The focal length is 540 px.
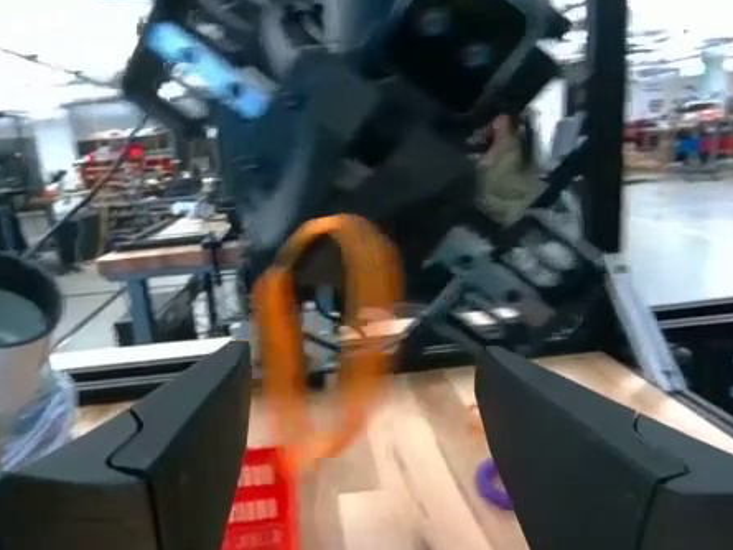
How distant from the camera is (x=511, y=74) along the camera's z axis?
0.608ft

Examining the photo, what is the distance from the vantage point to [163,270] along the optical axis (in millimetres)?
1492

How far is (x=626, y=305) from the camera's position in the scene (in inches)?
22.73

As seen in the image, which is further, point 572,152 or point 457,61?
point 572,152

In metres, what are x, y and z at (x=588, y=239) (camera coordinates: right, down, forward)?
(0.241, -0.039, 0.608)

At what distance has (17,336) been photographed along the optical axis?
441 mm

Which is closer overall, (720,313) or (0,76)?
(720,313)

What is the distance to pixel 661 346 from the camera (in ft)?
1.800

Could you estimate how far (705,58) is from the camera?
432.9 centimetres

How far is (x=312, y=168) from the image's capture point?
14.1 cm

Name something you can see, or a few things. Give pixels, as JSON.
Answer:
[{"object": "orange rubber band", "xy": [325, 331]}]

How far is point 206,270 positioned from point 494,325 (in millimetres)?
1403

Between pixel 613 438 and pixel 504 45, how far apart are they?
14.8 cm

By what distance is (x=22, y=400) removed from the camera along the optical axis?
0.431 m

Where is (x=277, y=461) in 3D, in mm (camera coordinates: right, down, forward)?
(-61, 128, 358)

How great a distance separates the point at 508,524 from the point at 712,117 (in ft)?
16.558

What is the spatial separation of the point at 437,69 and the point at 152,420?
0.515ft

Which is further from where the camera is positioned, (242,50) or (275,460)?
(275,460)
